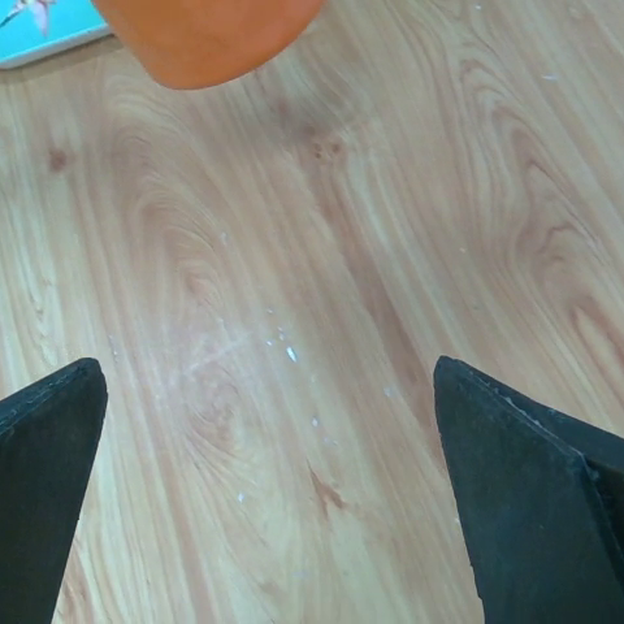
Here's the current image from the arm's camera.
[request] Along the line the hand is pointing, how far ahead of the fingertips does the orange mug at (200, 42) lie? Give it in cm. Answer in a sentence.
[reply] Along the tool axis, the orange mug at (200, 42) sits beyond the tool tip by 10.9 cm.
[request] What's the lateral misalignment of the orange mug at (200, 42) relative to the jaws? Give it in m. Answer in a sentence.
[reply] The sideways correction needed to align the end effector with the orange mug at (200, 42) is 0.018 m to the left.
